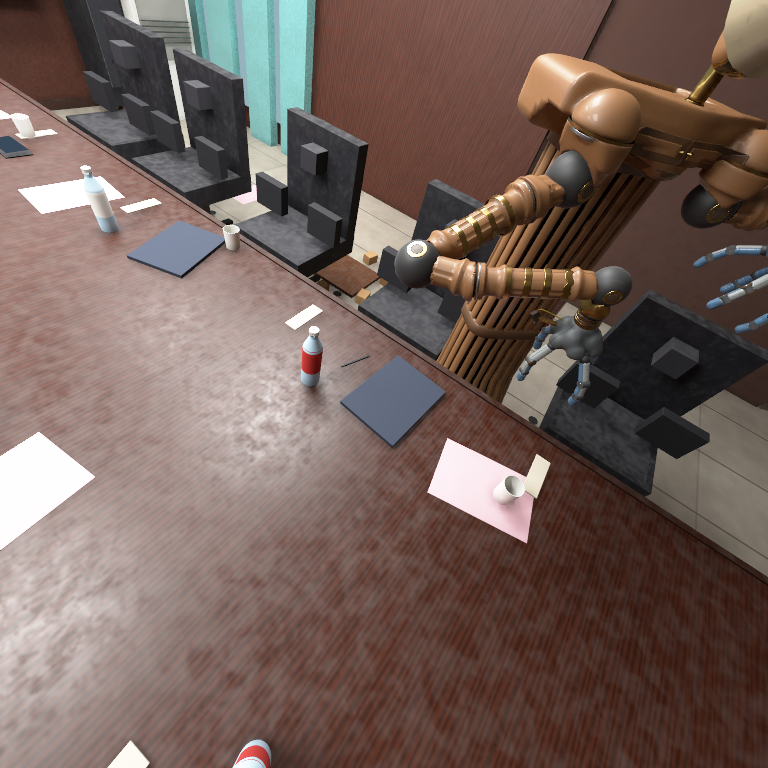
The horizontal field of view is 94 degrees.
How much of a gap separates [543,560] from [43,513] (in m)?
1.442

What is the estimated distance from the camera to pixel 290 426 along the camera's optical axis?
4.076ft

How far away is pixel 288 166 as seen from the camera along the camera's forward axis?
2.327 m

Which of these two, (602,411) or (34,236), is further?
(602,411)

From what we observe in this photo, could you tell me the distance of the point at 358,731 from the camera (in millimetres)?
812

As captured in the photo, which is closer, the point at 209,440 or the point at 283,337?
the point at 209,440

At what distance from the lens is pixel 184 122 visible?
4206 mm

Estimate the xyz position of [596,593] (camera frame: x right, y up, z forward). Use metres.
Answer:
(0.667, -0.658, 1.116)

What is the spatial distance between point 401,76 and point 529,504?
3.772 metres

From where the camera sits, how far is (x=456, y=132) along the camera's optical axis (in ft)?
10.576

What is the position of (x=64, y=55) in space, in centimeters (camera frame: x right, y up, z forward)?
(-323.0, 332.1, 359.3)

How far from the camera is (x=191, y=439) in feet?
3.740

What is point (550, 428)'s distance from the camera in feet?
5.821

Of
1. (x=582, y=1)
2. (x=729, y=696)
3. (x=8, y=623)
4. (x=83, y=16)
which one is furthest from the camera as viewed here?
(x=83, y=16)

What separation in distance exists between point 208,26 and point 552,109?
4921 mm

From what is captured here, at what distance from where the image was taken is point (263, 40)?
3.589 m

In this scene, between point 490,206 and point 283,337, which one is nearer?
point 490,206

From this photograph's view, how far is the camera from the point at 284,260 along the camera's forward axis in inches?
85.65

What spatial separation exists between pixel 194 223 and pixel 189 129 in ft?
4.676

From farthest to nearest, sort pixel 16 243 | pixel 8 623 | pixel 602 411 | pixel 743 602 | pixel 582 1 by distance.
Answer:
pixel 582 1
pixel 602 411
pixel 16 243
pixel 743 602
pixel 8 623

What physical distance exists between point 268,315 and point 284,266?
35.2 centimetres

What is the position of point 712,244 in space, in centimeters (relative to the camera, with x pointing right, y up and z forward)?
(251.6, 106.8, 272.2)

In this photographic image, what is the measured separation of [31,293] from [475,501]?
1.818m
